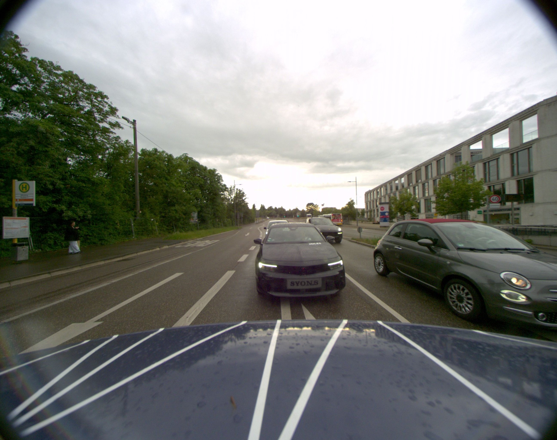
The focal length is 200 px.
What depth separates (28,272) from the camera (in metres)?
6.92

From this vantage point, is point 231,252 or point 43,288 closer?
point 43,288

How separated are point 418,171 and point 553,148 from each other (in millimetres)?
28294

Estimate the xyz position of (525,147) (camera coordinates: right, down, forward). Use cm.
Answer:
(3229, -979, 2565)

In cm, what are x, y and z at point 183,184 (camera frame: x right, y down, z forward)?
(-1547, -598, 3140)

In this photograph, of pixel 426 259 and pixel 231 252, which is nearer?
pixel 426 259

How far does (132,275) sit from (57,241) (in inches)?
376

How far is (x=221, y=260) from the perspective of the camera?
8.57 metres

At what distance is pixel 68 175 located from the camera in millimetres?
12057

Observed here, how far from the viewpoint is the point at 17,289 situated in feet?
18.8

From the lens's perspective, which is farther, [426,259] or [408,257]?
[408,257]

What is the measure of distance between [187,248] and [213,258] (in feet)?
17.8

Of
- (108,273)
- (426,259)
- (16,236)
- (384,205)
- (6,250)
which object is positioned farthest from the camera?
(384,205)

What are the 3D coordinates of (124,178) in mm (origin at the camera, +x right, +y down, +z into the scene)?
(-13917, -3935, 17556)

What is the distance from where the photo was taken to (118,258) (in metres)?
9.45

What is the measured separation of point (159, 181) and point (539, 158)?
156ft

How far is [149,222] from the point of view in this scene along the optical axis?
65.1 ft

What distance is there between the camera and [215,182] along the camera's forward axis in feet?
122

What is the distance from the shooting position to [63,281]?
6.37 meters

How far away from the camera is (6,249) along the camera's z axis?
372 inches

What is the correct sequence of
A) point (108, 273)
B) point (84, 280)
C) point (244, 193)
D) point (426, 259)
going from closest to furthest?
point (426, 259), point (84, 280), point (108, 273), point (244, 193)

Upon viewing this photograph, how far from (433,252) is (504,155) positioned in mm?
40319

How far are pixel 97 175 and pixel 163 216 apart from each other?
11220 millimetres
